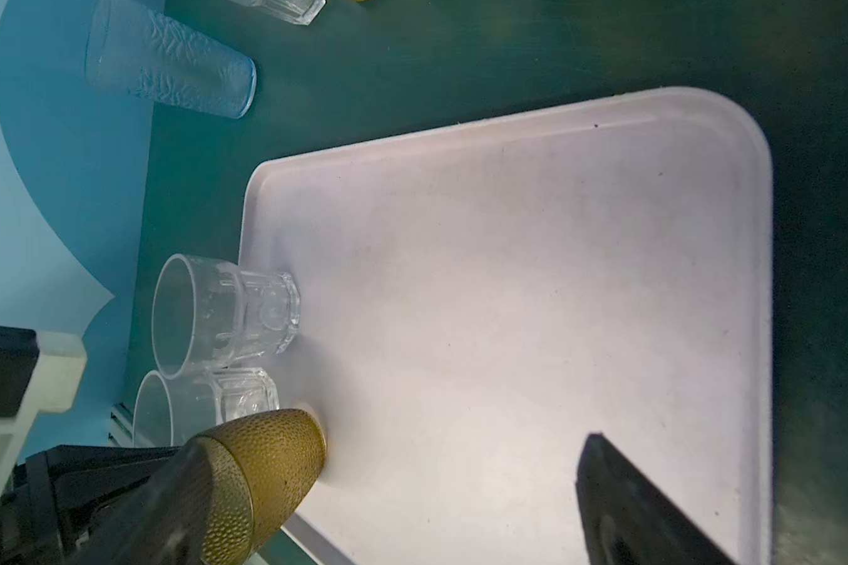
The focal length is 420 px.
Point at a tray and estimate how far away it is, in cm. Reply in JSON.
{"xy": [528, 299], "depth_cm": 21.4}
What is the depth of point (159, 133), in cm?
67.3
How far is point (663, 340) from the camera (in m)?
0.172
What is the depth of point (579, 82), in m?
0.210
